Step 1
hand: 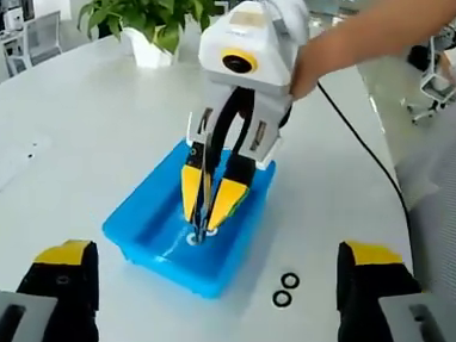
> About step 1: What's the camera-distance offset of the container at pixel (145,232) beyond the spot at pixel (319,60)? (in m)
approx. 0.036 m
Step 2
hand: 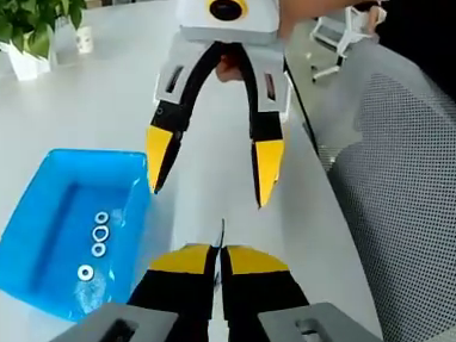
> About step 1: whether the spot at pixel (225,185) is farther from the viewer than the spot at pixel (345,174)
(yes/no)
no
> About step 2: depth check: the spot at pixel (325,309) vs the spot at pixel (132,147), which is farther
the spot at pixel (132,147)
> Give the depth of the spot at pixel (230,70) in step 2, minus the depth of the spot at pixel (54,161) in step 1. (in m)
-0.120 m
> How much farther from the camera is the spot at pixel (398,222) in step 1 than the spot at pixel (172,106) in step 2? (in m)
0.096 m
